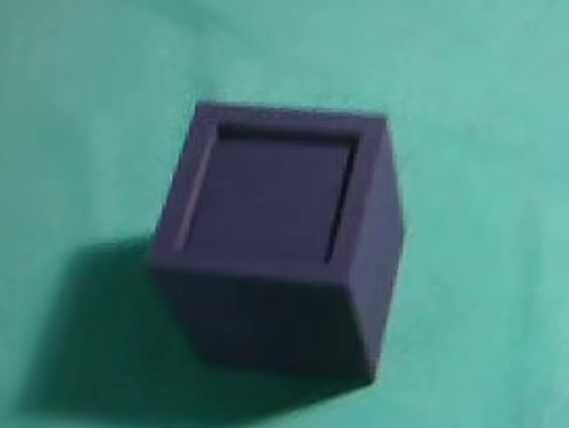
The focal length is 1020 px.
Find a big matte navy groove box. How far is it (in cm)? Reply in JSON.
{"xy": [279, 262], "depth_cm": 37.6}
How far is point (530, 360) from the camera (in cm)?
44.1
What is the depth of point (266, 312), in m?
0.398
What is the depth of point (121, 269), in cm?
47.7
